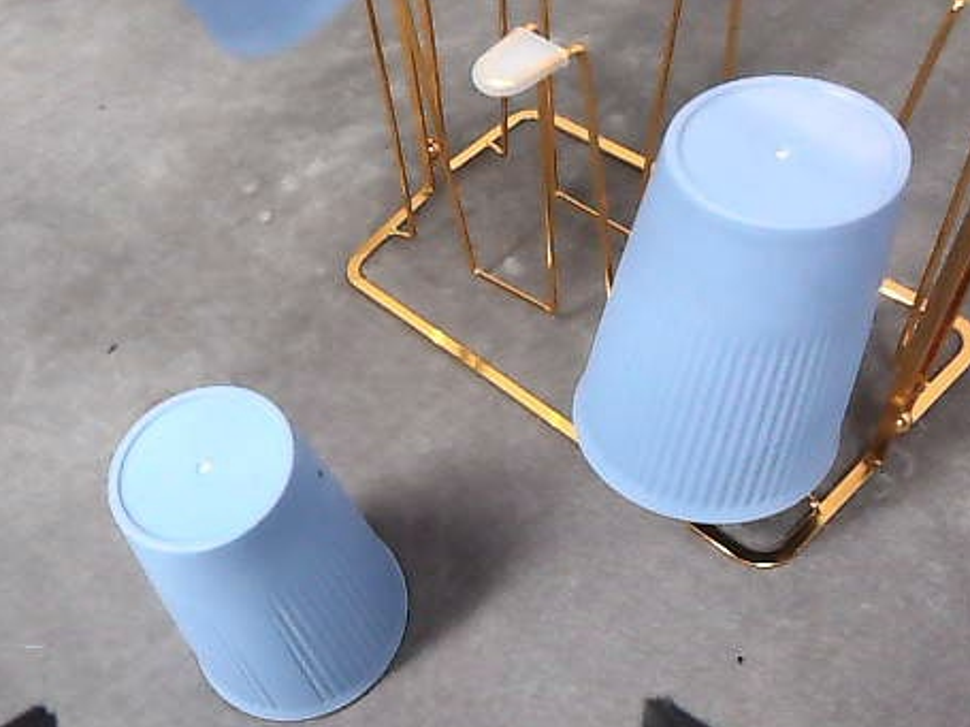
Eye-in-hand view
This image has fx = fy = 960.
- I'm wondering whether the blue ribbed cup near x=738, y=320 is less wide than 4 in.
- Yep.
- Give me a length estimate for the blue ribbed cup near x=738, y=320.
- Around 4.4 in long.
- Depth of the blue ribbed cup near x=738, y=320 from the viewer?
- I'd say 8.8 in.
